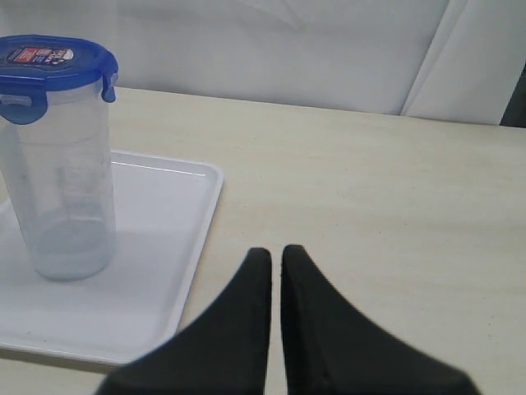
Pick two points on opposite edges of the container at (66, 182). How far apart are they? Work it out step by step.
True span ≈ 19.7 cm
Edges: (59, 37), (59, 280)
Span in the image = 280 − 37 = 243 px
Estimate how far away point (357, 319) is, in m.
0.076
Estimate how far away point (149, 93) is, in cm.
68.9
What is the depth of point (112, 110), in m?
0.621
